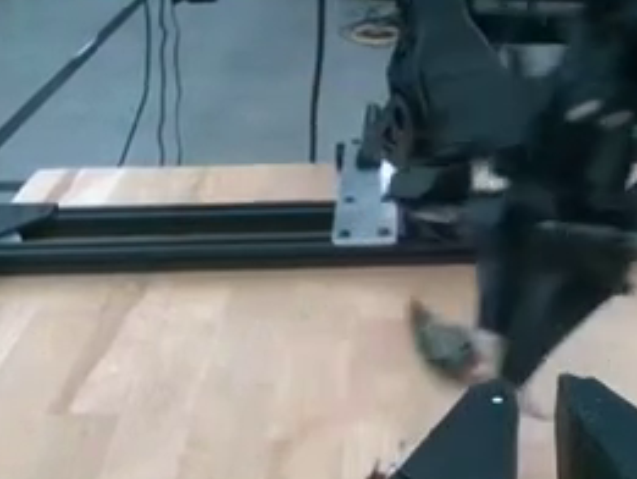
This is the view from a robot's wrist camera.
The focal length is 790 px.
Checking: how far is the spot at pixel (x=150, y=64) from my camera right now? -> 349.5 centimeters
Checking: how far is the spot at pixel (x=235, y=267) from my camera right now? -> 63.5 centimeters
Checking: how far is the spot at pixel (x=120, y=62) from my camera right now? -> 361.3 centimeters
